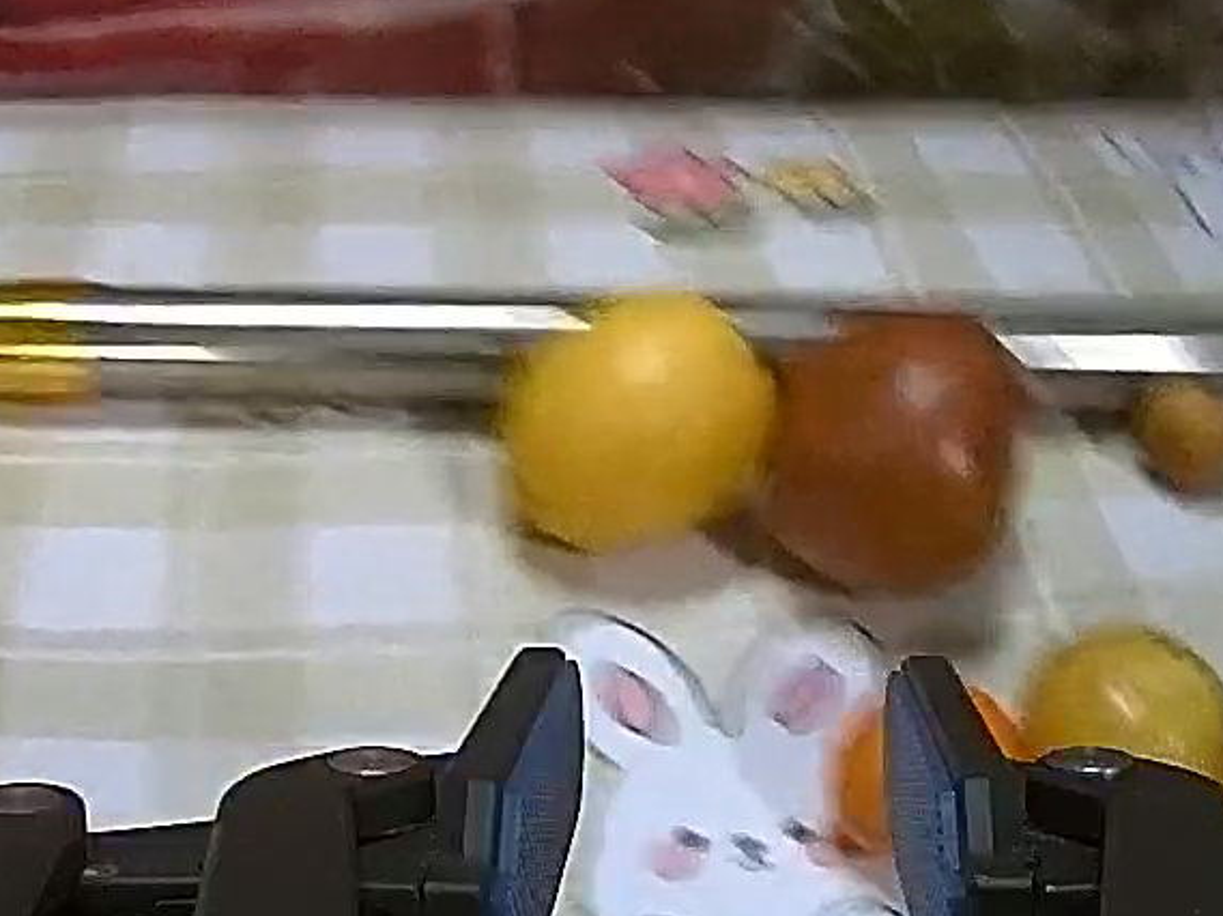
To tow the small brown fruit at (x=1187, y=437) further from the centre of the photo, which side of it should the rope be tied to, right or left?
(1) right
(2) left
1

If the small brown fruit at (x=1187, y=437) and the red-brown apple were swept rightward together in the camera's view, which of the small brown fruit at (x=1187, y=437) or the red-brown apple would be at the back, liable to be bumped from behind?
(1) the small brown fruit
(2) the red-brown apple
2

If a robot asked for the rightmost of the yellow fruit at (x=639, y=420) and the red-brown apple picked the yellow fruit at (x=639, y=420), did it make a mistake?
(1) yes
(2) no
1

